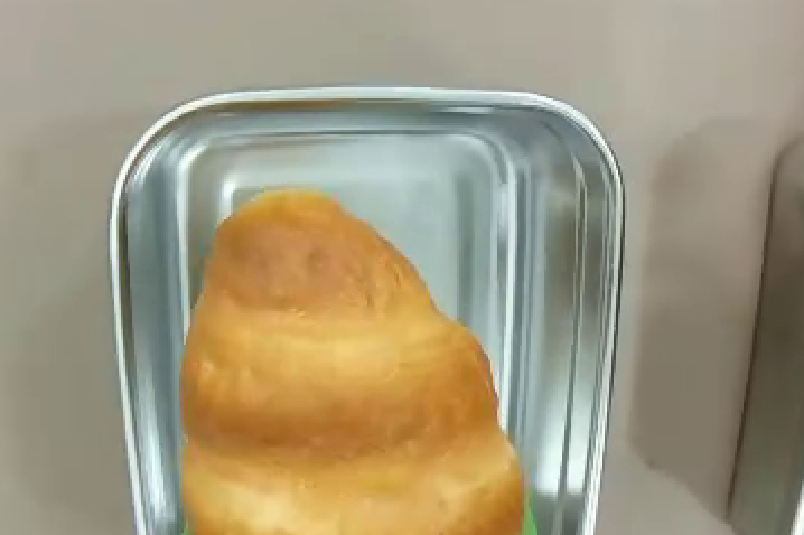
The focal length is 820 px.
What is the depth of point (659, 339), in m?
0.277
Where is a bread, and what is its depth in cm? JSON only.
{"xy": [348, 471], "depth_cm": 10.3}
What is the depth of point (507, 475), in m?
0.112
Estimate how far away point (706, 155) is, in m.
0.262
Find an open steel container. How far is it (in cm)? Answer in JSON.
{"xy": [561, 294], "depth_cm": 23.2}
